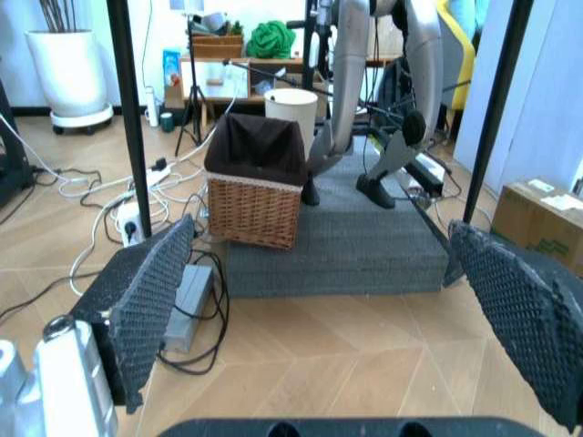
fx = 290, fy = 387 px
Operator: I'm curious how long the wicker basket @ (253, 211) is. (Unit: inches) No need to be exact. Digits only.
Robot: 11
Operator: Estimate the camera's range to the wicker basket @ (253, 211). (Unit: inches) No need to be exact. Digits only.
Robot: 37
